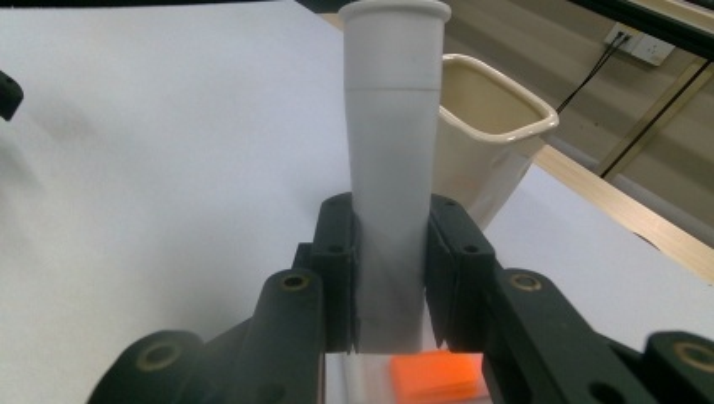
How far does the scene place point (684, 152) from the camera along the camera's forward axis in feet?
3.876

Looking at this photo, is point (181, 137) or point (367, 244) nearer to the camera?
point (367, 244)

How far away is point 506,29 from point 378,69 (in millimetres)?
1551

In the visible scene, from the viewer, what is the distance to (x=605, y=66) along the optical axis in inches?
48.08

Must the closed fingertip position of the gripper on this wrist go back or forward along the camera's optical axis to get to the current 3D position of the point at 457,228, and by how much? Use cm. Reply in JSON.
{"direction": "back", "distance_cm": 2.6}

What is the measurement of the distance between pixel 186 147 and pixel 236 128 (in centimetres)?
4.5

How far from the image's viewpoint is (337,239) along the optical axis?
8.1 centimetres

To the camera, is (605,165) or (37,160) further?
(605,165)

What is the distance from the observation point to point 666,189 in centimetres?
125.5

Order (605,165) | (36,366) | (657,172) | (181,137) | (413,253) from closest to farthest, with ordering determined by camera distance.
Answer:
(413,253) → (36,366) → (181,137) → (657,172) → (605,165)

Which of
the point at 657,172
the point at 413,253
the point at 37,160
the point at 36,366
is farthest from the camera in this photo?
the point at 657,172

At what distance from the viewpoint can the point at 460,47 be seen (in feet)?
5.033

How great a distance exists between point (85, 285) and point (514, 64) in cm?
155.2

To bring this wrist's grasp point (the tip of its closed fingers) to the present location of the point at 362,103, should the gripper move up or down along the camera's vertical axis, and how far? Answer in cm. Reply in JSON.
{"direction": "up", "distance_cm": 2.8}

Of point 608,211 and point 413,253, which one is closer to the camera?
point 413,253

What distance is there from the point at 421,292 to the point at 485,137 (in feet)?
0.325

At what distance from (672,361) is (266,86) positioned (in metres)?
0.363

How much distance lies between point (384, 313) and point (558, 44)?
1501 millimetres

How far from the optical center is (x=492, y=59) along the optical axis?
146.5cm

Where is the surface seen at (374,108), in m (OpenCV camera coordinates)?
(0.004, -0.021, 0.081)

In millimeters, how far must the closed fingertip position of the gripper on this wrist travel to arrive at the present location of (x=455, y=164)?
79

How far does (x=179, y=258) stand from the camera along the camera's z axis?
0.210 meters

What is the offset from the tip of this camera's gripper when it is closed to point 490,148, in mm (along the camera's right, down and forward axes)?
(53, -31, 55)

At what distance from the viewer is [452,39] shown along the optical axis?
1545 millimetres

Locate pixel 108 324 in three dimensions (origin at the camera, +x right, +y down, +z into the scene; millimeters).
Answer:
(-121, 60, 177)

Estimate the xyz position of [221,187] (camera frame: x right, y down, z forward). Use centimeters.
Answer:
(-9.4, -1.0, 25.5)

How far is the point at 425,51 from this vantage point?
0.256 feet
